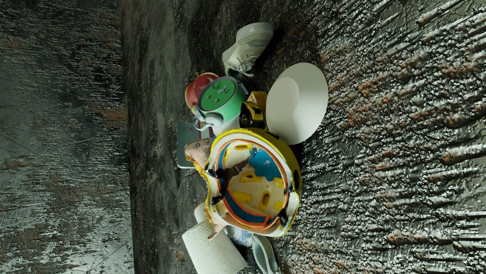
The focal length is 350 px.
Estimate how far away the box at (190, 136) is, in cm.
112.9
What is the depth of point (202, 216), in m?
1.060
